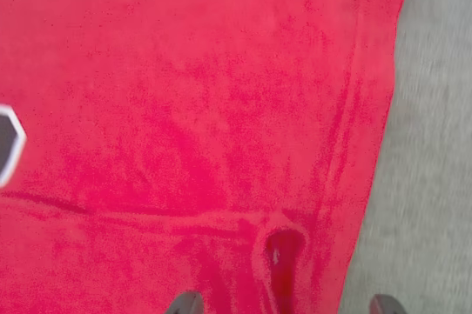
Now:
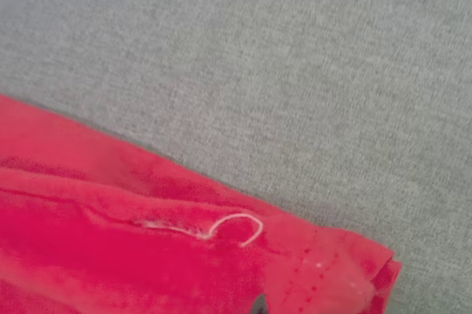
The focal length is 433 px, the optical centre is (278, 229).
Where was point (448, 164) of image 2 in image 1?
[416, 76]
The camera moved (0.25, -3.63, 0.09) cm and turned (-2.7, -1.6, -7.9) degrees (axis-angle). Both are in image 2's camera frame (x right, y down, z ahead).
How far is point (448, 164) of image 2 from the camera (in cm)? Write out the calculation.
Match in image 1: (416, 76)
Lens distortion: small
Without the rotation = (416, 76) rotated by (2.7, 1.6, 7.9) degrees = (454, 73)
Disparity in y = 73 - 164 = -91 px
Pixels from centre = 73 - 229 = -156 px
Depth = (focal length · move down - pixels from centre · move ahead) / disparity = (433 · (-3.63) - (-156) · 0.09) / (-91) = (-1571.79 - (-14.04)) / (-91) = -1557.75 / (-91) = 17.1 cm
